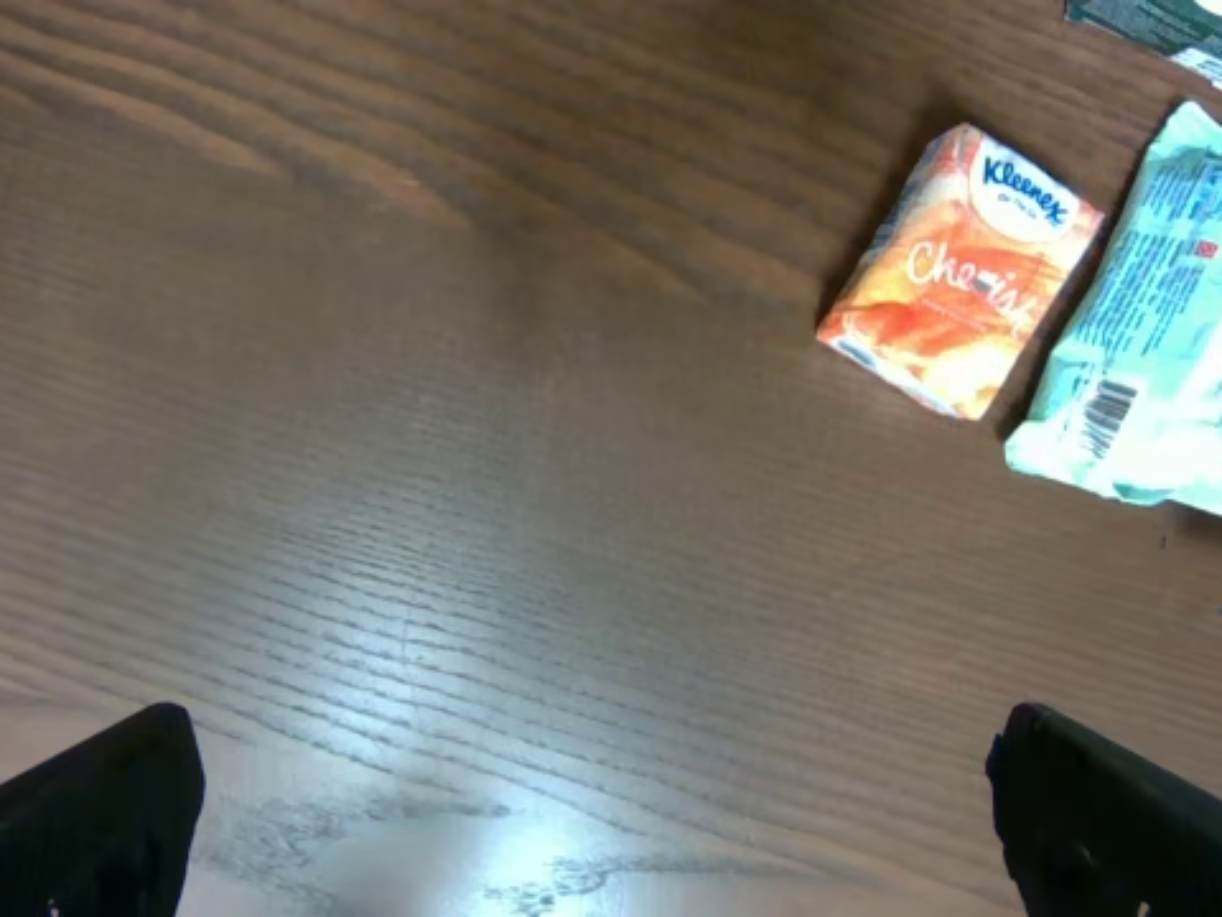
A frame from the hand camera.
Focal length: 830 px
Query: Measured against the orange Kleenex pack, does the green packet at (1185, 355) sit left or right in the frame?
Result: Right
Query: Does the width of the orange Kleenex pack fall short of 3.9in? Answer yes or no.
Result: Yes
